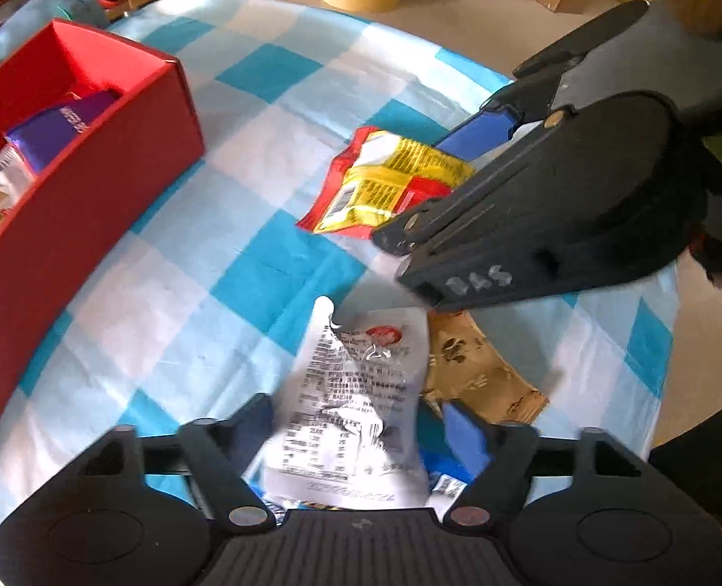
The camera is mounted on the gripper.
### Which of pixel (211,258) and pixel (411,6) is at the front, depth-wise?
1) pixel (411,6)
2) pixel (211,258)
2

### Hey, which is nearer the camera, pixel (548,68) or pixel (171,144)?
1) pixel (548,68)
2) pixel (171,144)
1

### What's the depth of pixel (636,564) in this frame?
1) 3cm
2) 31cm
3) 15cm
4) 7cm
1

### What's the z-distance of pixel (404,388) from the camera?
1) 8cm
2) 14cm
2

